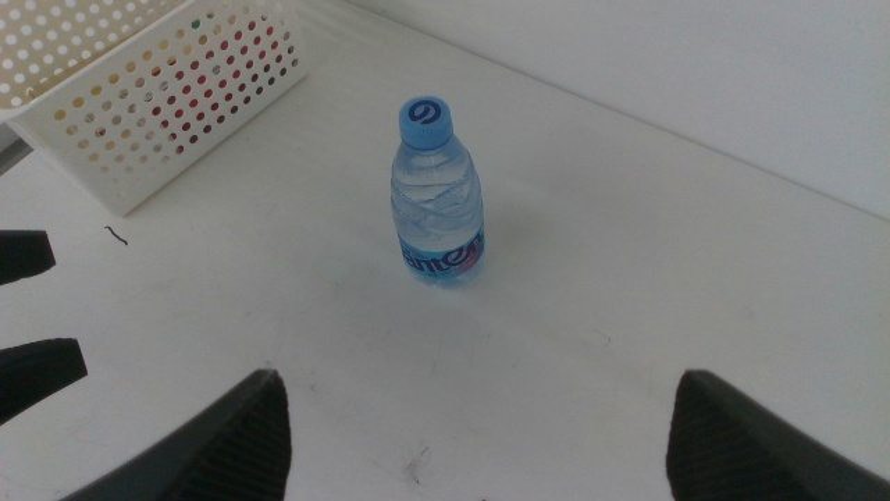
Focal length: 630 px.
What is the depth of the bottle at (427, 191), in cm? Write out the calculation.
True size ≈ 6.2 cm
Edge pixels: (390, 194), (480, 188)
Apparent size = sqrt((480 - 390)^2 + (194 - 188)^2) = 90 px
Distance from the camera = focal length * true size / apparent size = 630 * 6.2 / 90 = 43.4 cm
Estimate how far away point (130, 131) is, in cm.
48.9
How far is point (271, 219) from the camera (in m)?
0.54
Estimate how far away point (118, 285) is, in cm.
50.6
